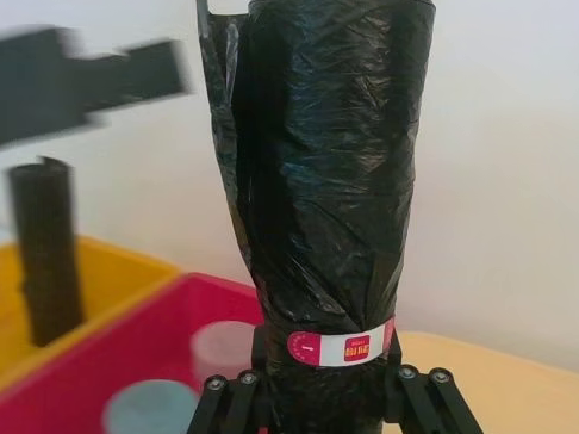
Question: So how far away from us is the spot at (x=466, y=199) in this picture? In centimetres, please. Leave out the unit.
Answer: 37.6

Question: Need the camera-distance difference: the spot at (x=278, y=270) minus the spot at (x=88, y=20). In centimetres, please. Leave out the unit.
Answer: -37.2

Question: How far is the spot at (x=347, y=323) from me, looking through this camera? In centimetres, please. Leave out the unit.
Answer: 12.7

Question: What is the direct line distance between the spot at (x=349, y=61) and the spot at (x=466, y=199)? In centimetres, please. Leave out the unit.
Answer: 30.9

